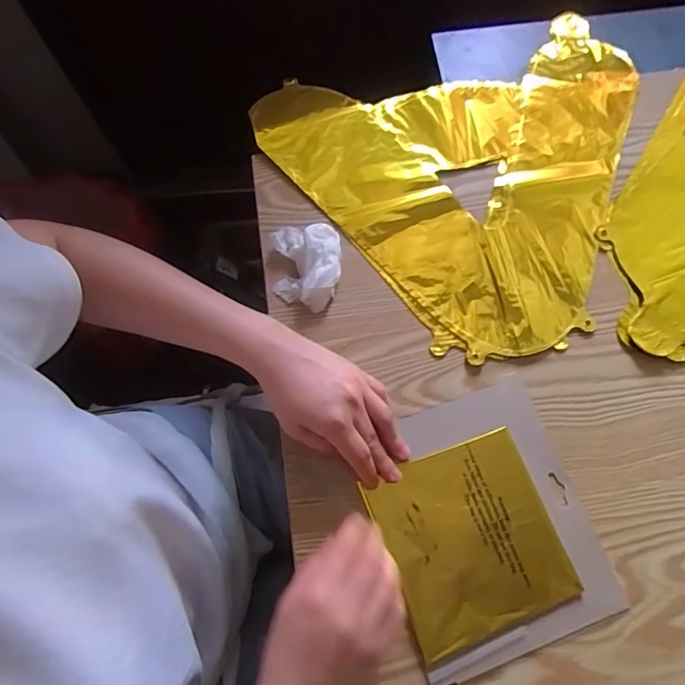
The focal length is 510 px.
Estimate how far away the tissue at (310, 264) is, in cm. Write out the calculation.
Edges: (315, 223), (315, 313)
Physical size ≈ 8.0 cm
Apparent size = 313 − 223 = 90 px
Depth = focal length × physical size ÷ apparent size = 510 × 8.0 ÷ 90 = 45.3 cm
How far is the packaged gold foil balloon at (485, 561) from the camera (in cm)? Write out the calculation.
Edges: (425, 458), (507, 631)
Physical size ≈ 15.2 cm
Apparent size = √((507 − 425)² + (631 − 458)²) = 191 px
Depth = focal length × physical size ÷ apparent size = 510 × 15.2 ÷ 191 = 40.6 cm
